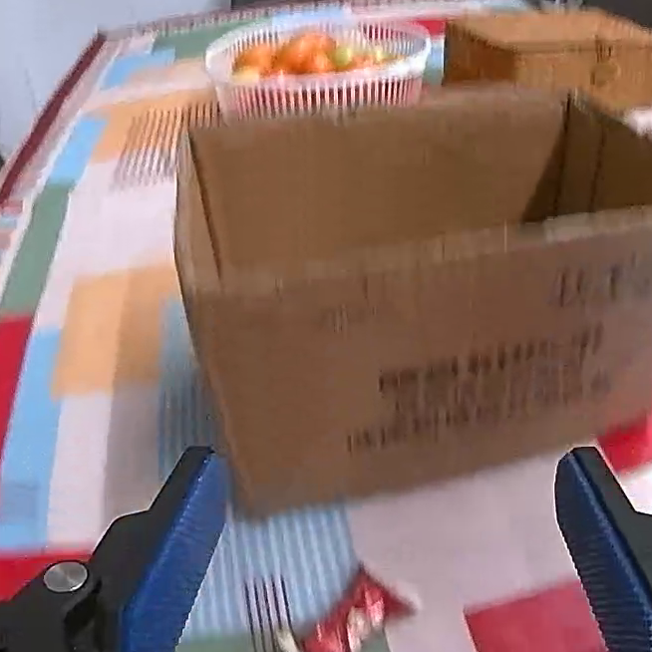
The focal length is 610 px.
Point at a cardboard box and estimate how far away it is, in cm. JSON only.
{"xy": [461, 281], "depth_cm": 21.8}
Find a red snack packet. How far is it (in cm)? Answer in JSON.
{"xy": [367, 605], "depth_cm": 24.2}
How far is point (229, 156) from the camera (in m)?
0.313
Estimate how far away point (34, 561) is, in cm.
26.2
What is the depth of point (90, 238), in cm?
48.4
